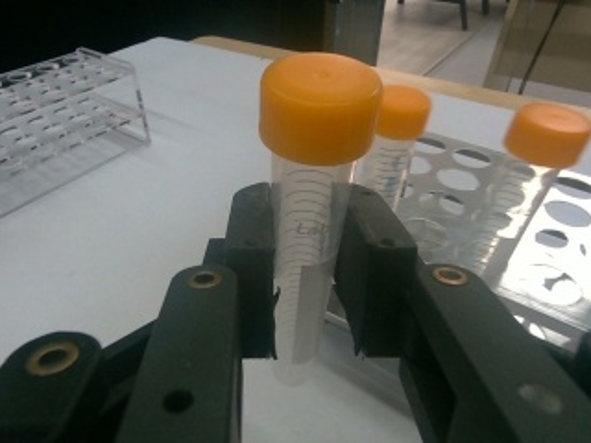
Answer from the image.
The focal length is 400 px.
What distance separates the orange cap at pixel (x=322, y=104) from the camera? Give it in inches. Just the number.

2.2

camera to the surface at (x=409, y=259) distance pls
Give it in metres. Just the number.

0.078

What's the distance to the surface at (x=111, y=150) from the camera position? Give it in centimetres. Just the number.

35.2

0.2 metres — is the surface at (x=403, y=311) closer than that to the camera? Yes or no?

yes

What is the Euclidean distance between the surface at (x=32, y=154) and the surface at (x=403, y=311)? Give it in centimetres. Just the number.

31.6

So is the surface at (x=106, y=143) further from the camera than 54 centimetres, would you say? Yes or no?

no

